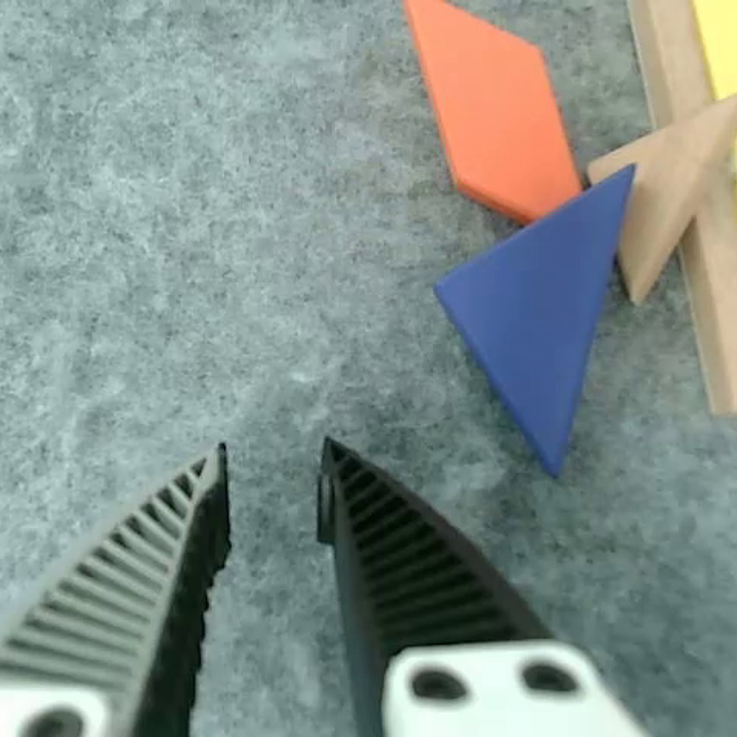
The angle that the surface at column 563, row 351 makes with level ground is 12 deg.
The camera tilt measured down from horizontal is 77 deg.
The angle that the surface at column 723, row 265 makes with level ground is 3 deg.
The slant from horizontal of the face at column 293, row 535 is 0 deg.
